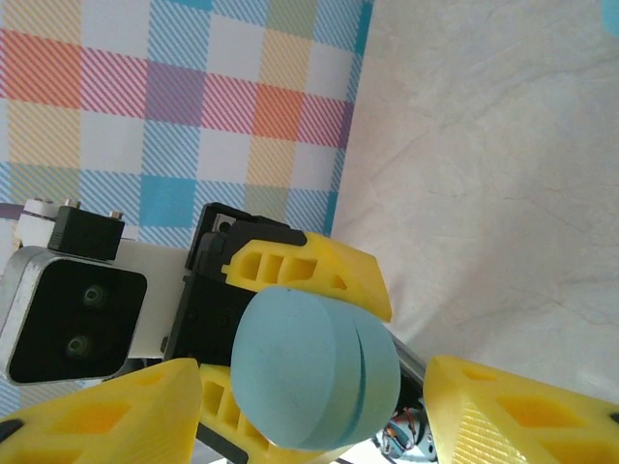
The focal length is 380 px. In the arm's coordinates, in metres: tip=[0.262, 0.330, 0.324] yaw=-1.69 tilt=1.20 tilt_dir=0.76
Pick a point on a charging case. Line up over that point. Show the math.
Charging case: pixel (314, 367)
Where the gripper would land: (311, 376)
Error right in the image ≈ 0.002 m
Error up in the image ≈ 0.002 m
Image right, in the arm's axes = (cos(yaw), sin(yaw)) = (cos(-1.69), sin(-1.69)) = (-0.119, -0.993)
Image up, in the arm's axes = (-sin(yaw), cos(yaw)) = (0.993, -0.119)
Move = error right · image right + error up · image up = 0.002 · (-0.119, -0.993) + 0.002 · (0.993, -0.119) = (0.002, -0.002) m
New position = tip + move = (0.262, 0.330) + (0.002, -0.002) = (0.264, 0.328) m
Distance to move = √(0.002² + (-0.002)²) = 0.003 m
Lined up before the move (within 0.02 m)? 0.003 < 0.02, so yes
